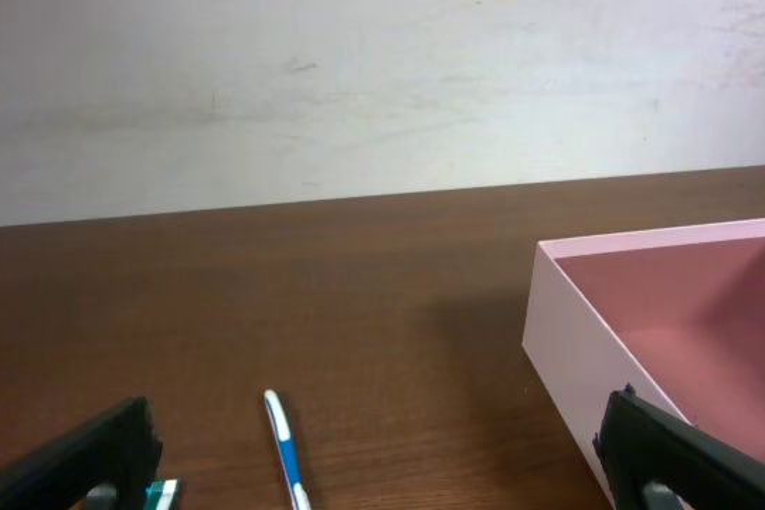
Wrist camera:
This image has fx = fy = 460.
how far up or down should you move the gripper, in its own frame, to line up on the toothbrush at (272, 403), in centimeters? Move the gripper 14.9 centimeters down.
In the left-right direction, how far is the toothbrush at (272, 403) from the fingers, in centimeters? Roughly 7.2 centimeters to the left.
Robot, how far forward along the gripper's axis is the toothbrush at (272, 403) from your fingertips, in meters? 0.160 meters ahead.
